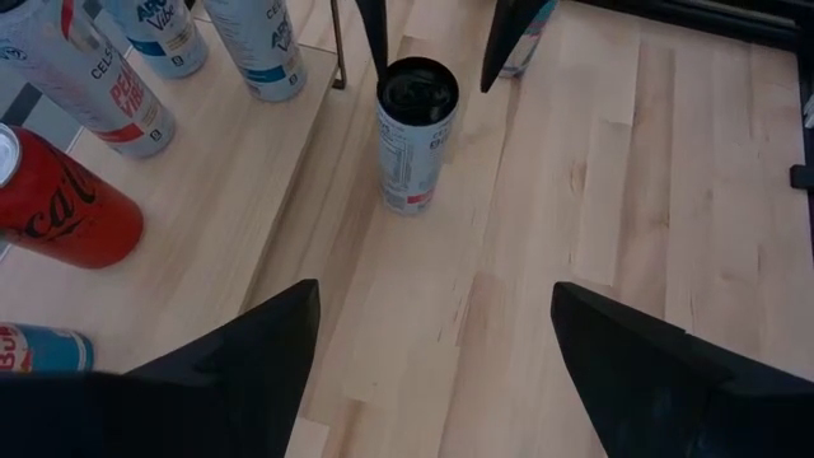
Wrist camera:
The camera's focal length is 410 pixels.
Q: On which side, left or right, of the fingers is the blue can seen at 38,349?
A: Left.
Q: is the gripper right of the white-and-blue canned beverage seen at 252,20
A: Yes.
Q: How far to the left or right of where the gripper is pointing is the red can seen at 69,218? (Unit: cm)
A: 23 centimetres to the left.
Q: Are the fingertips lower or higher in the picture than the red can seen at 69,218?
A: Lower.
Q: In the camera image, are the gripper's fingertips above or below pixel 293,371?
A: Above.
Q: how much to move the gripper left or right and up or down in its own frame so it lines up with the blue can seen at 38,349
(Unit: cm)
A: 25 centimetres to the left, then 10 centimetres down.
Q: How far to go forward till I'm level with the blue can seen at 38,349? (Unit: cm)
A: 12 centimetres.
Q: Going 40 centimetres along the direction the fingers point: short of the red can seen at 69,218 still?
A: No.
